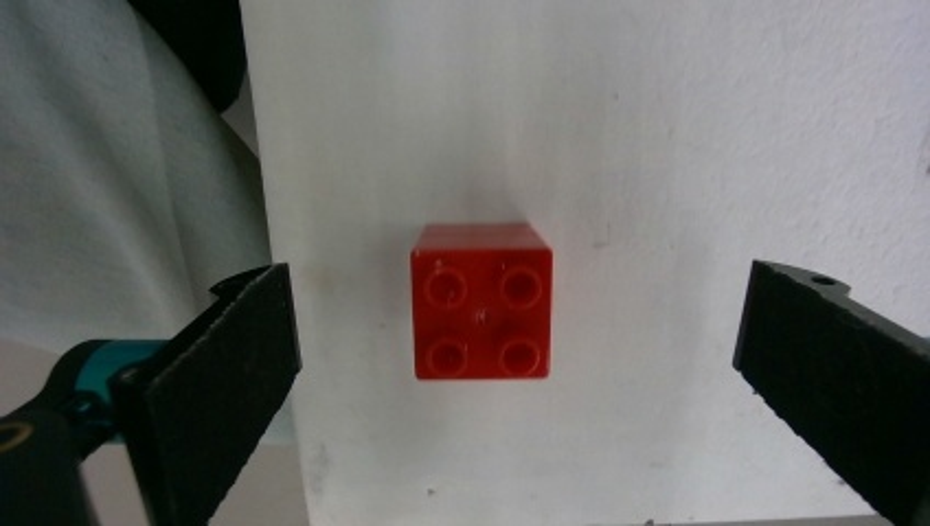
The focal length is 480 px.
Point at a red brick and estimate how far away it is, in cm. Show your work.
Location: (479, 301)
Opposite edges: (413, 302), (551, 302)
Size in pixels = 551 - 413 = 138 px
Real size ≈ 3.1 cm
Depth = focal length · real size / size in pixels = 480 · 3.1 / 138 = 10.8 cm
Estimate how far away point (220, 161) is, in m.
0.232
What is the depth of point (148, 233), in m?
0.221
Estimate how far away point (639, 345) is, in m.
0.156
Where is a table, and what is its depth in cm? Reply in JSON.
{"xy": [711, 132], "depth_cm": 14.1}
